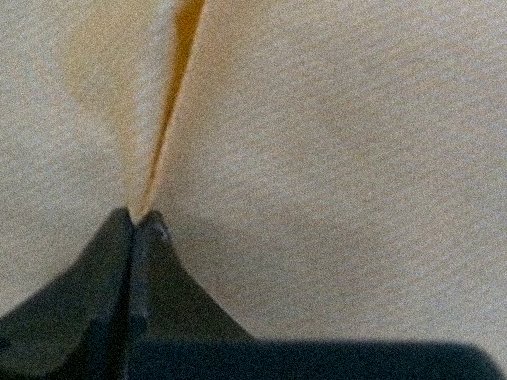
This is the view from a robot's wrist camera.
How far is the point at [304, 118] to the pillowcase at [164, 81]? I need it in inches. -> 1.3
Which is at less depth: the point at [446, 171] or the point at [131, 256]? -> point at [131, 256]
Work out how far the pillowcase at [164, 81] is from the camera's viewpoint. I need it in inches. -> 5.9
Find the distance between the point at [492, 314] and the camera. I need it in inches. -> 6.6
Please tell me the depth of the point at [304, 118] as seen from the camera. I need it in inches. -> 6.0
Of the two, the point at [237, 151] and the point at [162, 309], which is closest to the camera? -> point at [162, 309]
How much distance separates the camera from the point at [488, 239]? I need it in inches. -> 6.4
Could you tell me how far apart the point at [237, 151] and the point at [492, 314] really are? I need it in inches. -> 2.9
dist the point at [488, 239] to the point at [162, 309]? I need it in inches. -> 3.9
